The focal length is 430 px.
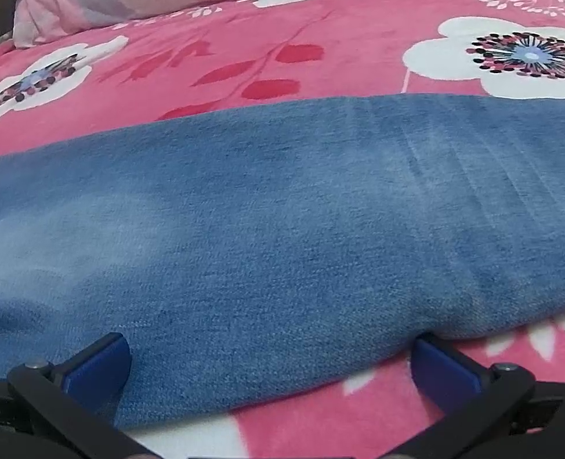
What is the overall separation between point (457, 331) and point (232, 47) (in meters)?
0.404

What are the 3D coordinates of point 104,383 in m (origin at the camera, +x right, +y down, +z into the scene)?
(-0.053, 0.046, 0.116)

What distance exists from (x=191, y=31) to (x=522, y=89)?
0.414 m

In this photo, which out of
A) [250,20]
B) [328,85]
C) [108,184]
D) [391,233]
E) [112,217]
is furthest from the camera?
[250,20]

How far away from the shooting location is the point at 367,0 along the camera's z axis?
0.535 meters

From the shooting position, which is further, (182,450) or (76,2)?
(76,2)

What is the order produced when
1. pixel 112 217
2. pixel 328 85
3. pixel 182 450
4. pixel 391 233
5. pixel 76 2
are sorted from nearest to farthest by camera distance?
pixel 182 450 < pixel 391 233 < pixel 112 217 < pixel 328 85 < pixel 76 2

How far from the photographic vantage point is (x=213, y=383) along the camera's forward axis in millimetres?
137

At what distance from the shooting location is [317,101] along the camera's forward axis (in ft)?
0.840

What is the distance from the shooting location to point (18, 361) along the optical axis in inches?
5.66

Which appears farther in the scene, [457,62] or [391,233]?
[457,62]

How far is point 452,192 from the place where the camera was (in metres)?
0.188

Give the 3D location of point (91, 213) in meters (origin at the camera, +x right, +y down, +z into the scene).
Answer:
(-0.101, -0.009, 0.214)

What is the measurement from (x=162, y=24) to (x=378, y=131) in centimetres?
48.2

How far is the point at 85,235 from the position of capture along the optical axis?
0.202 meters

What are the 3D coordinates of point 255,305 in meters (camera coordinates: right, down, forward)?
(-0.010, 0.028, 0.157)

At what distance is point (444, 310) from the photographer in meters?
0.140

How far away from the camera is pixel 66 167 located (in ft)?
0.838

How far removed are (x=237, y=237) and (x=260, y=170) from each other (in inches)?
2.01

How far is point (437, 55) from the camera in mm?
366

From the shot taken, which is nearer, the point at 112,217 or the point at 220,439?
the point at 220,439

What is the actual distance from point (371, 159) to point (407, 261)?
0.244ft

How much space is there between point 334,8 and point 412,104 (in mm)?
343
